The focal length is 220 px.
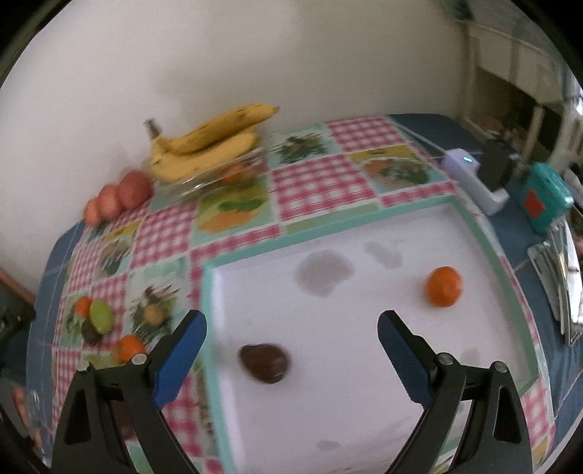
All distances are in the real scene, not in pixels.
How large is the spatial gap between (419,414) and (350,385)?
0.071 metres

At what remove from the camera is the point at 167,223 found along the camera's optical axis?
31.4cm

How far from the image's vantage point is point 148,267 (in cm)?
27.3

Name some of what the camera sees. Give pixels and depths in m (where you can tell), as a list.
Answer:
- teal box (545, 197)
- white tray (488, 241)
- orange (443, 286): 0.156 m
- dark avocado (266, 363): 0.156 m
- power strip (474, 175): 0.221 m
- phone stand (563, 288)

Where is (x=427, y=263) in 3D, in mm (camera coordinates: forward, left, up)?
(198, -141, -13)

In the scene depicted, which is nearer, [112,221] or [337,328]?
[337,328]

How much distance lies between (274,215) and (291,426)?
0.228 metres

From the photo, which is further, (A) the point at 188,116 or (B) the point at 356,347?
(A) the point at 188,116

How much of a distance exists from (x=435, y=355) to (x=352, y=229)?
16.9cm

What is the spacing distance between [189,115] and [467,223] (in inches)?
18.98

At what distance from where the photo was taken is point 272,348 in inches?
6.43

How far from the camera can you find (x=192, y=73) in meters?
0.281

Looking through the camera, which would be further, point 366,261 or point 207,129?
point 207,129

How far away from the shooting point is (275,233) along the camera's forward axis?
0.253 metres

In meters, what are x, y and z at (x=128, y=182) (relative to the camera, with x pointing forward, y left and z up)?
(0.339, 0.316, 0.133)

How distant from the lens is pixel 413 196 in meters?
0.241

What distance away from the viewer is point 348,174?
11.34 inches

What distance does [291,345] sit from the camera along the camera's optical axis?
0.612 feet
